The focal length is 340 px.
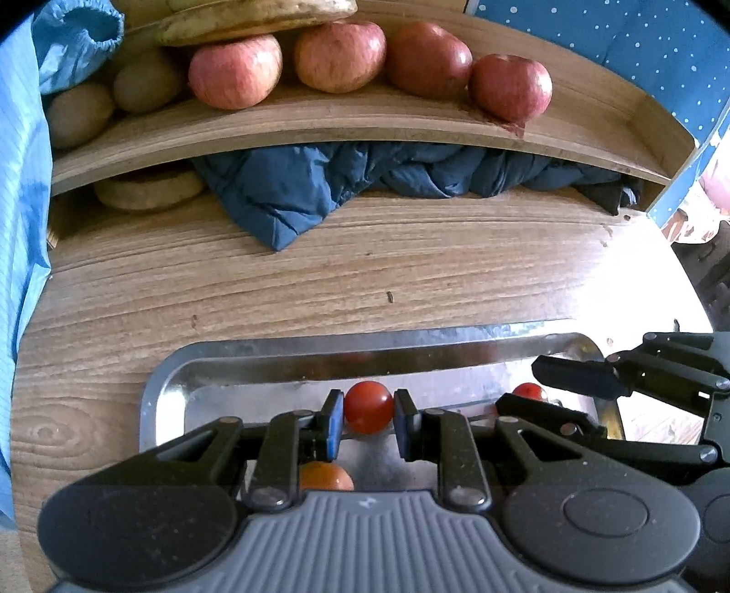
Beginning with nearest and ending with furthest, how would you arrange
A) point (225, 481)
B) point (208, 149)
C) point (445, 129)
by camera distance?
point (225, 481) < point (208, 149) < point (445, 129)

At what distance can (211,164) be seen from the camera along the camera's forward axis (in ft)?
0.680

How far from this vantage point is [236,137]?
0.595 feet

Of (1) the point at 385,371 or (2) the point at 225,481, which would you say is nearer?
(2) the point at 225,481

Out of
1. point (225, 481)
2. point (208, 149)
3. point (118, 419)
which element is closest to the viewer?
point (225, 481)

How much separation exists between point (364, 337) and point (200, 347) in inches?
3.61

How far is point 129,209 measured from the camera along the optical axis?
21.1 centimetres

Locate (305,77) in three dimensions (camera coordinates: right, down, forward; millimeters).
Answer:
(-45, -170, 195)

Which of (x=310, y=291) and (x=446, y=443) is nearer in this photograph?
(x=446, y=443)

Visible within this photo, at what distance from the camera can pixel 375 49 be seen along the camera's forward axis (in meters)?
0.179

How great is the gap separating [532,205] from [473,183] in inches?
2.73

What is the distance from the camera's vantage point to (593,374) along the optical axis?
5.57 inches

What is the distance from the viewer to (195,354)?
16.7cm

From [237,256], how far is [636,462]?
247 mm

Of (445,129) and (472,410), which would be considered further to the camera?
(445,129)

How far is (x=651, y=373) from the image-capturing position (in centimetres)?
11.6

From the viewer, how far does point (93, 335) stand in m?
0.174

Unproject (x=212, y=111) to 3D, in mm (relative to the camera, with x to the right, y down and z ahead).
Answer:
(-112, -147, 191)

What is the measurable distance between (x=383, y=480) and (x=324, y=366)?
70mm

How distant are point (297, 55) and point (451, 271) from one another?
0.194m

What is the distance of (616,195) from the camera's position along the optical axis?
0.296 m

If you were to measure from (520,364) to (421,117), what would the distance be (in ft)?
0.610

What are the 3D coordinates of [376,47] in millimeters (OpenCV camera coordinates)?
(6, -185, 178)
